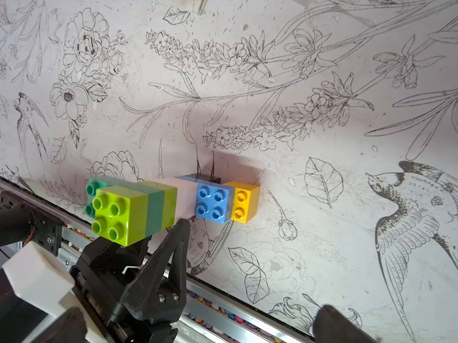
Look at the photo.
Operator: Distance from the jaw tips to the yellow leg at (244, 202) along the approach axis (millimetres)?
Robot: 149
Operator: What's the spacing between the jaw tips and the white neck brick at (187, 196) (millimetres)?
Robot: 139
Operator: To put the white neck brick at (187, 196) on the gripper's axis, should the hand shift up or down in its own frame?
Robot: down
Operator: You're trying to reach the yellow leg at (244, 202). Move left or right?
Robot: right
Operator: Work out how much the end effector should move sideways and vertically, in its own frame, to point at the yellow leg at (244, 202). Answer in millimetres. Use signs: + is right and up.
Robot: 44, -37
